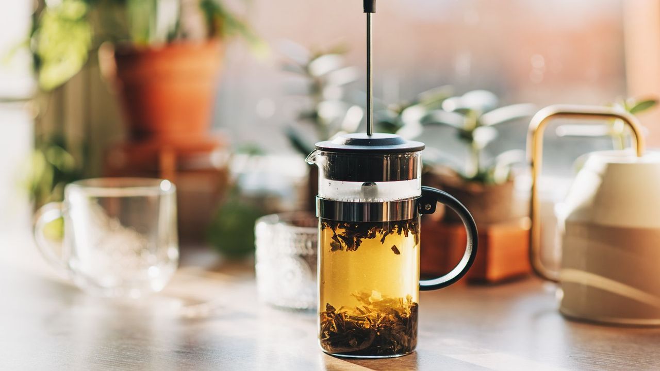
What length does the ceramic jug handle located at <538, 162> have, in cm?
15.1 centimetres

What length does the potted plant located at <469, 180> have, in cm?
19.0 centimetres

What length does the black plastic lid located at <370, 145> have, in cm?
7.8 centimetres

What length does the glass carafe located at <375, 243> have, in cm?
16.3 centimetres

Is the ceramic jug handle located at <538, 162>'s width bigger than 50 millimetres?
yes

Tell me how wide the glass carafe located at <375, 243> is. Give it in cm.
11.5 centimetres

